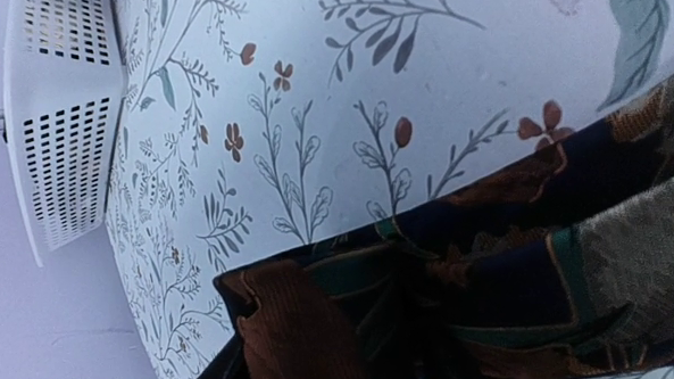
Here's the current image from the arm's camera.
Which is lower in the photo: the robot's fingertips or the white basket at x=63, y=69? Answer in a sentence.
The robot's fingertips are lower in the photo.
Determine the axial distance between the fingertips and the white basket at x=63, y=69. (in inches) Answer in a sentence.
Measured along the approach axis, the fingertips are short of the white basket at x=63, y=69 by 7.0in.
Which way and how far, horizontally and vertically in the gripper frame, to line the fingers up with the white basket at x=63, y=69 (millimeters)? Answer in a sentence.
The in-plane displacement from the gripper axis to the white basket at x=63, y=69 amounts to 212mm left and 41mm up.
